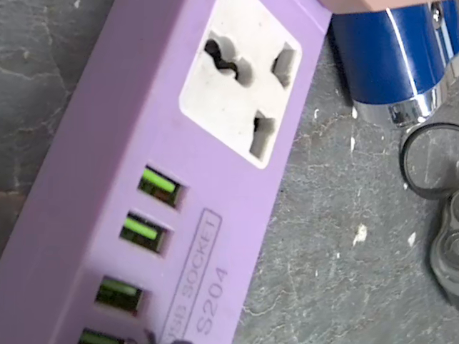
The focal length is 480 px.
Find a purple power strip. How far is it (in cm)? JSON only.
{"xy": [127, 130], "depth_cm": 9.6}
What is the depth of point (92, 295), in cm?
9.0
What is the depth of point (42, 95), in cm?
11.5
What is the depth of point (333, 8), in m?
0.130
